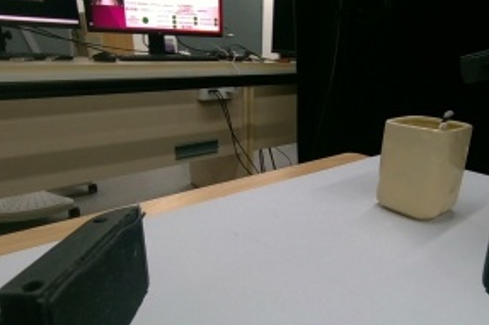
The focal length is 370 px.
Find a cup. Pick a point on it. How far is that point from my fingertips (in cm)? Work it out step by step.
Where the fingertips would meet: at (306, 223), depth ≈ 11.4 cm
Cup: at (426, 142), depth ≈ 40.1 cm
Forward = object depth - fingertip depth = 40.1 - 11.4 = 28.7 cm
Right of the fingertips ≈ 15.6 cm
Down from the fingertips ≈ -7.0 cm
Straight-line distance = √(forward² + right² + down²) = √(28.7² + 15.6² + (-7.0)²) = 33.4 cm
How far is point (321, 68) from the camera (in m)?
1.48
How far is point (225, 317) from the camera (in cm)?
27.5
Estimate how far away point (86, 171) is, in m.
1.36
